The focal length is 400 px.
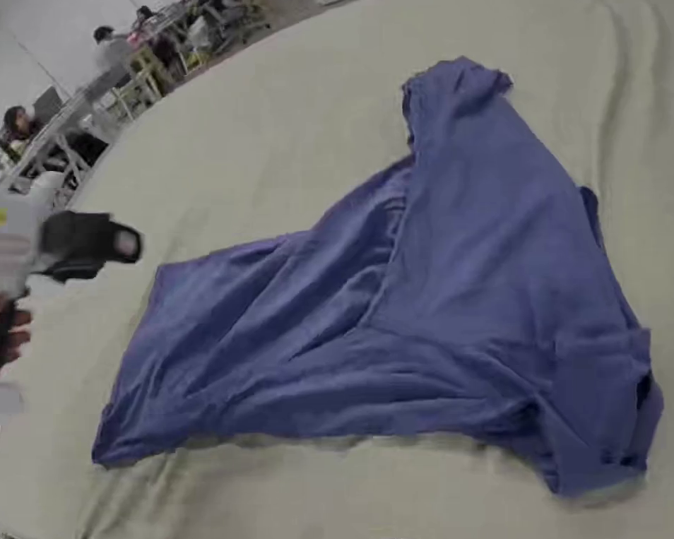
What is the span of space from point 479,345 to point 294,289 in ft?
0.526

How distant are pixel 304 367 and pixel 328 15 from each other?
1.180 metres

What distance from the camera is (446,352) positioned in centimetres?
25.7

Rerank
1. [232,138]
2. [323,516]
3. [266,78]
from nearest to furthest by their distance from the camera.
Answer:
[323,516]
[232,138]
[266,78]

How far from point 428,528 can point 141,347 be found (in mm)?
379

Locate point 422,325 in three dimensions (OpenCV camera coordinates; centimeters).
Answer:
(6.0, 3.9, 27.7)

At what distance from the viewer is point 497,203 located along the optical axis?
0.303 metres

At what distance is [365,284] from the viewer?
32.3 cm

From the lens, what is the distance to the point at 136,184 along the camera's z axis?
33.50 inches

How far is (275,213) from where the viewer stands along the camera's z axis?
1.537ft

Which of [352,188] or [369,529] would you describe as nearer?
[369,529]

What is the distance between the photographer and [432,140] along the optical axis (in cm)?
40.0

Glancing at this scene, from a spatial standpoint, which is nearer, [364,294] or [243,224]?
[364,294]

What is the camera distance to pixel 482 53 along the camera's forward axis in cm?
52.7

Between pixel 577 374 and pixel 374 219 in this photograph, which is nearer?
pixel 577 374

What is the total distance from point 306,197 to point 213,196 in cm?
19.6

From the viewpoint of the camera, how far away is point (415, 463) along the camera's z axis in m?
0.221

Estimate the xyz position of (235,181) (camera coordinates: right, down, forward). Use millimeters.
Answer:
(-147, -132, 577)

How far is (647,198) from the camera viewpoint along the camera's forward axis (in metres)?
0.264

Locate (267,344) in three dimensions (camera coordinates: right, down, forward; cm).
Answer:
(-6.0, 6.2, 33.8)

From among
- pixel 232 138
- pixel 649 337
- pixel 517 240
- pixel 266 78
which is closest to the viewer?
pixel 649 337

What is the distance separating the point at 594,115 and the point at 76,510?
0.711 meters

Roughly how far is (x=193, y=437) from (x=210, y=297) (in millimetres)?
152
